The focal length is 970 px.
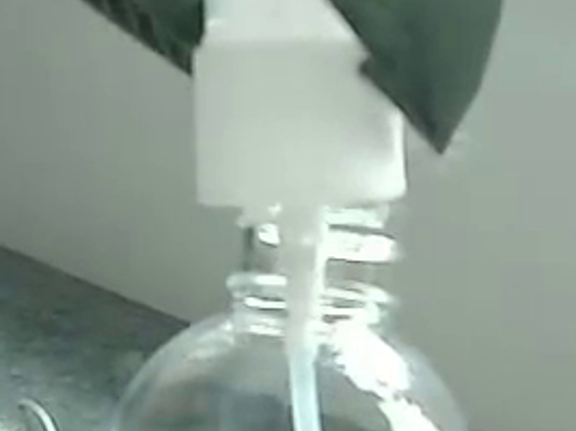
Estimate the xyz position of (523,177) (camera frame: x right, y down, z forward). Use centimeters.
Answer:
(11.0, -1.7, 46.7)

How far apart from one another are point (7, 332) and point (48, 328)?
0.078ft

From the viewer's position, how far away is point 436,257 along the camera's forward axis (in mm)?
491

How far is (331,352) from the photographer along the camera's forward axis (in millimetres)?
102

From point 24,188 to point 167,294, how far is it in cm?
11.5

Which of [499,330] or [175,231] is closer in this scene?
[499,330]

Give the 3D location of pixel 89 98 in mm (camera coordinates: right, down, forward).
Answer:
(-114, -67, 565)

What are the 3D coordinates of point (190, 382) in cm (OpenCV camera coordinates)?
(-1.1, 1.8, 10.4)

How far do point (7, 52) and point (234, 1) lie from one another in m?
0.505

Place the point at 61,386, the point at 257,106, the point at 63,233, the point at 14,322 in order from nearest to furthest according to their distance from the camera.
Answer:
the point at 257,106, the point at 61,386, the point at 14,322, the point at 63,233

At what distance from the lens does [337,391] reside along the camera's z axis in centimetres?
10.0

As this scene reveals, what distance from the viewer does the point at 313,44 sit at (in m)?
0.102

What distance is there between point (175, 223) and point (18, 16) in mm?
153

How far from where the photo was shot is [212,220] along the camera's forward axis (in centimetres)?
54.3

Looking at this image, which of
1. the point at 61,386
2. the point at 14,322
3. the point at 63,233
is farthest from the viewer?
the point at 63,233

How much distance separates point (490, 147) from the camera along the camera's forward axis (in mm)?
472

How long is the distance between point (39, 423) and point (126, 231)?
0.173 metres

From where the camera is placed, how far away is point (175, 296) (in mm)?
561

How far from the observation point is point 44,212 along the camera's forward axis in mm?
593

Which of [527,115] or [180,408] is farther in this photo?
[527,115]

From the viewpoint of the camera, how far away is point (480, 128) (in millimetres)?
473

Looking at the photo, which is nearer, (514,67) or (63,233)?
(514,67)

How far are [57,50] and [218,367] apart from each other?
49.5 centimetres
